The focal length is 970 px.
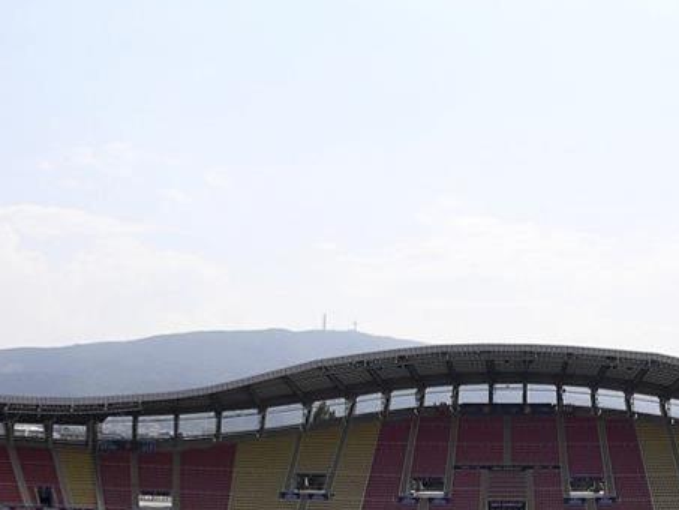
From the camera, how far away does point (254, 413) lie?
7319 cm

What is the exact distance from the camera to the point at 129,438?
7380cm

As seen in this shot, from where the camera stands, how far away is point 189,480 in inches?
2785

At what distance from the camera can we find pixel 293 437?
235ft

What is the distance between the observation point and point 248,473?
70.2 m

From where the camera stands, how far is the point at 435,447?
67.9 metres

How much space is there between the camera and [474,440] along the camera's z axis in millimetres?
67756

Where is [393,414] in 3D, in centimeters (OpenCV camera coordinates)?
(413, 1139, 7008)

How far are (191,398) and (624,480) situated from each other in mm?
30519

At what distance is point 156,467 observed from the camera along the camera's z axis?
72.2 meters

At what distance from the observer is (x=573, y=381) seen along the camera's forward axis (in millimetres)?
67811

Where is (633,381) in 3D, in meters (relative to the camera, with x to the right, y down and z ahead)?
(20.97, 9.10, 66.79)

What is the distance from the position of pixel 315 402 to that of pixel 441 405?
901cm

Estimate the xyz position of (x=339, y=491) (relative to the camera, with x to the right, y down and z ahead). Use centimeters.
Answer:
(34, 1591, 6707)
